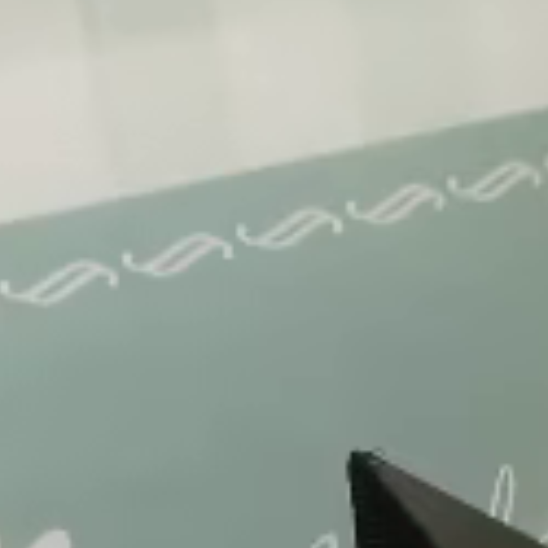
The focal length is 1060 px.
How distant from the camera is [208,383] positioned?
0.983ft

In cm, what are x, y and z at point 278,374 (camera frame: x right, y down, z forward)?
(0.1, 2.9, 30.8)

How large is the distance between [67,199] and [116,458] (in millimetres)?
73

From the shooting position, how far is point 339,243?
313 mm

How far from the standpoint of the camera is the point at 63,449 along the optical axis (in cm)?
28.3

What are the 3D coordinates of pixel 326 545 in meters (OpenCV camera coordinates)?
(0.016, 0.082, 0.318)

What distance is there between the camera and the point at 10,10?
0.270 meters

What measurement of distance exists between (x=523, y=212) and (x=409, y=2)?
0.244 ft

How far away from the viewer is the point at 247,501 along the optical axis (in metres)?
0.307

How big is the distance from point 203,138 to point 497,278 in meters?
0.105

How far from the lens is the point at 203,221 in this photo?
29.6 cm

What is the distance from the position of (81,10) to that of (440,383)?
15.4cm

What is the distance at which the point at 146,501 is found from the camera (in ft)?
0.965

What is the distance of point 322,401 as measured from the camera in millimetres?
315

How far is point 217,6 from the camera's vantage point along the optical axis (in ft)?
0.960

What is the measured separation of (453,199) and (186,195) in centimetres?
8.6

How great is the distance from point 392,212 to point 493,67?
0.054 m

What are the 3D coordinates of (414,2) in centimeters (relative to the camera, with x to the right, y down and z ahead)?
(4.0, -7.9, 31.7)
